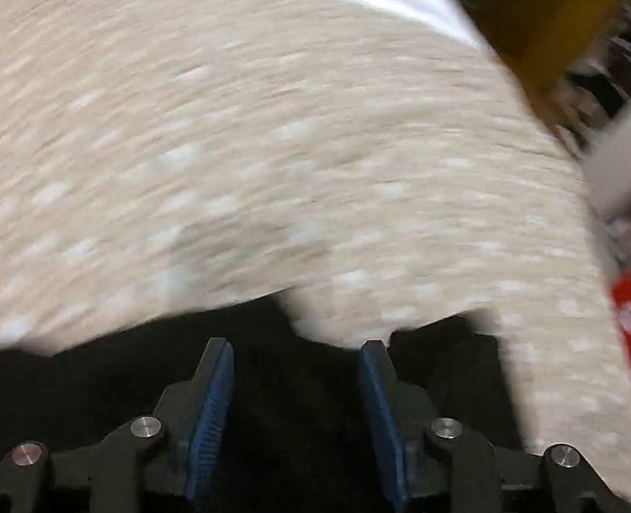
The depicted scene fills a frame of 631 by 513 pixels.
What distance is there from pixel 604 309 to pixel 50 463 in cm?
47.1

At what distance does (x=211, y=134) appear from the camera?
28.7cm

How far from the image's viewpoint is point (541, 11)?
212.2cm

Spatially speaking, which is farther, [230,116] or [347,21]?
[347,21]

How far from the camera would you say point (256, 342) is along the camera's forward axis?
0.206 metres

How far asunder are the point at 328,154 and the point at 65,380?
24.7cm

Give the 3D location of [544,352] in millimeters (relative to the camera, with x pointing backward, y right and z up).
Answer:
(-293, 190, -79)

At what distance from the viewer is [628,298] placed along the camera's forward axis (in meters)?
0.879

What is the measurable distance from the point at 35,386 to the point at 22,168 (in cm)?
15.1

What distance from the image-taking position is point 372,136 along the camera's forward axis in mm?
351

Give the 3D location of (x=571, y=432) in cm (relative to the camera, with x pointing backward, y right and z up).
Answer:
(-26.3, 21.1, -14.3)

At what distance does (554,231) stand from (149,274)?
1.270 feet

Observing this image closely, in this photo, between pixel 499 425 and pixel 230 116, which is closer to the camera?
pixel 499 425

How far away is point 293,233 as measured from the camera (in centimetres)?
27.0

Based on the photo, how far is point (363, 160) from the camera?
332mm

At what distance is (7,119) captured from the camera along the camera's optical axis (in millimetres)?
234

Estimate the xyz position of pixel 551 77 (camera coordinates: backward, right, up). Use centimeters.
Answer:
(-208.9, 150.5, 112.2)

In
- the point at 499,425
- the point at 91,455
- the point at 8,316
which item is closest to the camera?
the point at 91,455

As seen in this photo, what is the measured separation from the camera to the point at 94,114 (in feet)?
0.861

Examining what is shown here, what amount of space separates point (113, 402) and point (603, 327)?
430mm

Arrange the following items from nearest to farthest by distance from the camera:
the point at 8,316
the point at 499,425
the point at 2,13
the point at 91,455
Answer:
1. the point at 91,455
2. the point at 8,316
3. the point at 499,425
4. the point at 2,13

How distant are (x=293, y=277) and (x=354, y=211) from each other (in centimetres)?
7.9

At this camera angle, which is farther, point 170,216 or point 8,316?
point 170,216
